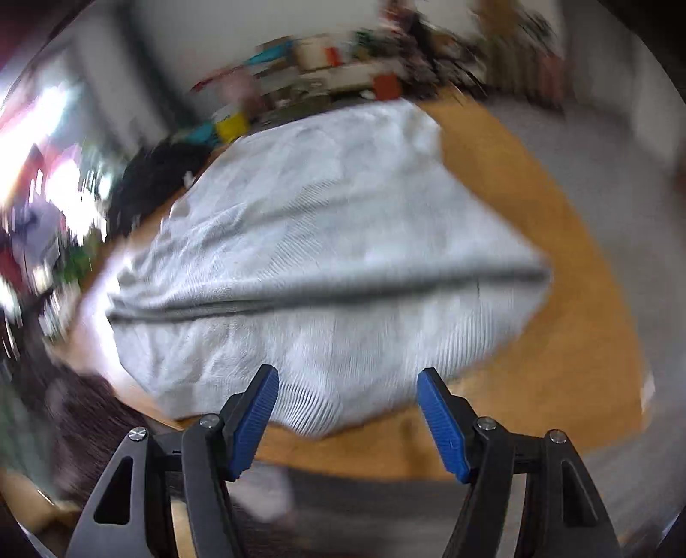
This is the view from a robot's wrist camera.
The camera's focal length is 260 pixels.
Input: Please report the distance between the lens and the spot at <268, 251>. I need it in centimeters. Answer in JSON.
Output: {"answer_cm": 25.3}
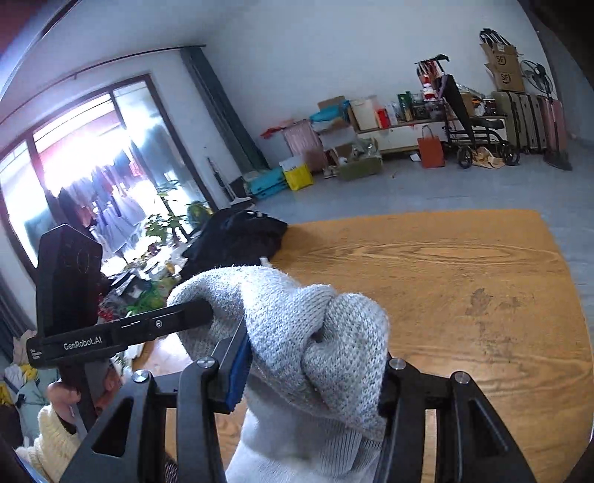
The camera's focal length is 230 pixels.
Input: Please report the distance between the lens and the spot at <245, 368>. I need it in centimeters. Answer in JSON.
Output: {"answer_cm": 8.7}
